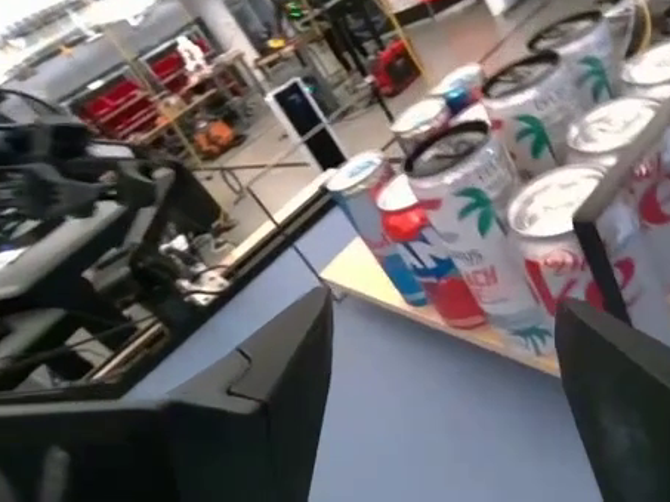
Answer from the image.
> In the direction the fingers point, how far is the red can at (408, 230) ahead of the jaws?
(a) 20.7 cm (b) 10.0 cm (c) 4.8 cm
(a) 20.7 cm
> What forward distance along the gripper's axis separates the fingertips from the free can at (543, 206)?
(a) 13.4 cm (b) 26.9 cm
(a) 13.4 cm
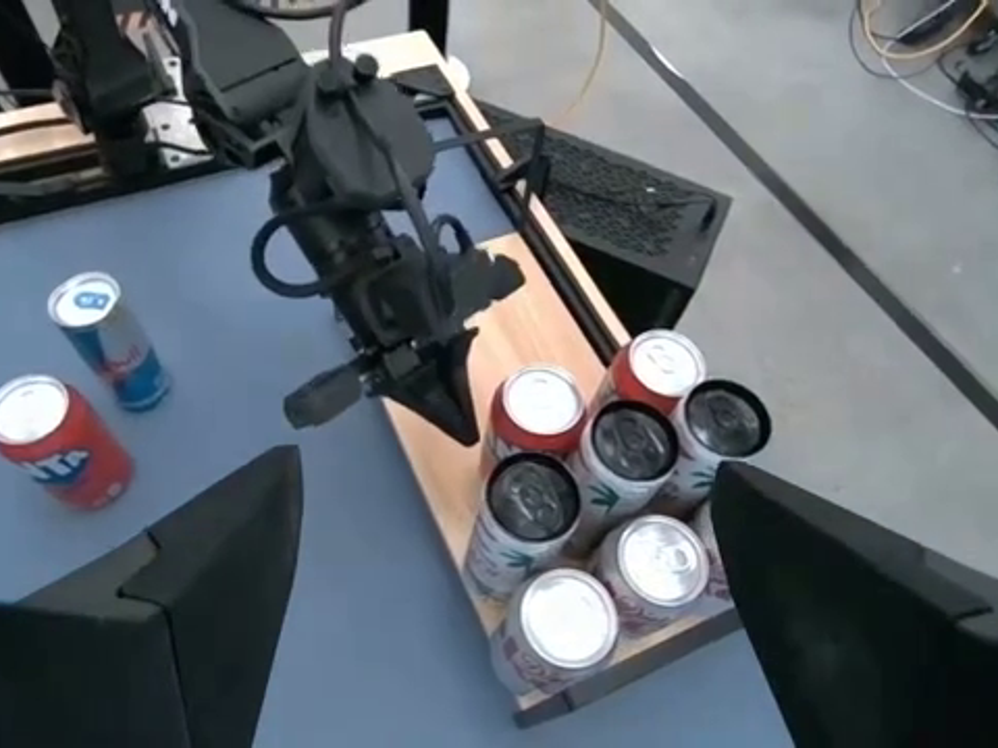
> In the direction the fingers point, how far is the red strawberry can at (537, 412) ahead of the jaws?
(a) 6.6 cm (b) 29.6 cm (c) 14.0 cm
(b) 29.6 cm
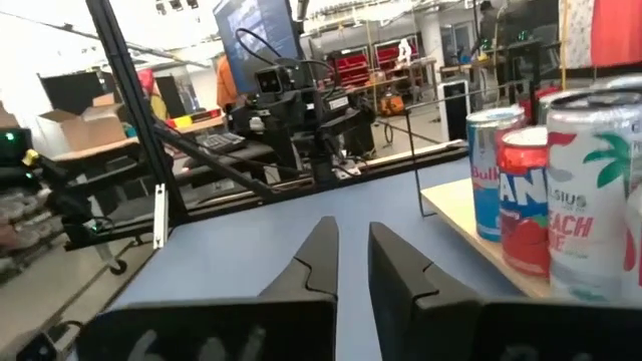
> In the direction the fingers point, how far is the free can at (594, 119) ahead of the jaws?
(a) 5.1 cm (b) 8.5 cm (c) 3.1 cm
(b) 8.5 cm
